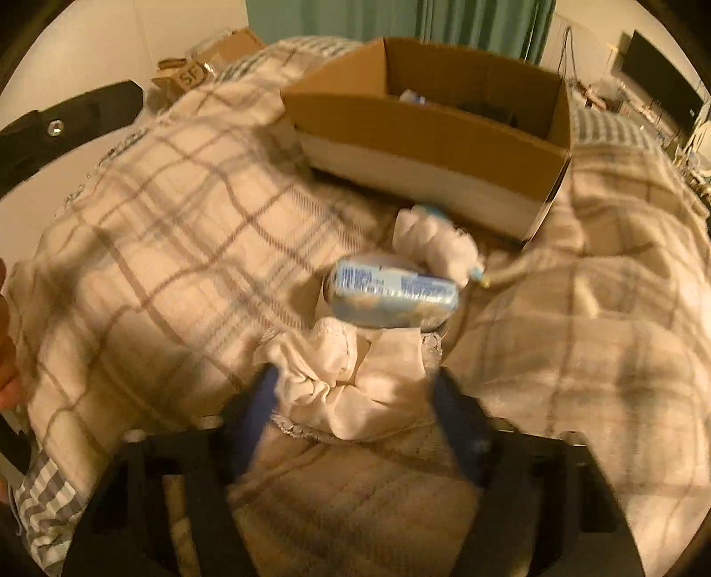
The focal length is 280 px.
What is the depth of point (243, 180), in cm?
19.0
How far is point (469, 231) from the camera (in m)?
0.210
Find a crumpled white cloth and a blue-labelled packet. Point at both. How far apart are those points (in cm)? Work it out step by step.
Crumpled white cloth: pixel (356, 377), depth ≈ 12.2 cm
Blue-labelled packet: pixel (393, 291), depth ≈ 14.5 cm
Difference in the image plane ≈ 4.4 cm
Depth difference = 14.5 - 12.2 = 2.3 cm
Straight-line distance = √(difference in the image plane² + depth difference²) = √(4.4² + 2.3²) = 5.0 cm
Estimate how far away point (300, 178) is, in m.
0.235
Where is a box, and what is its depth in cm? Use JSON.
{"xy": [426, 129], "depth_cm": 14.6}
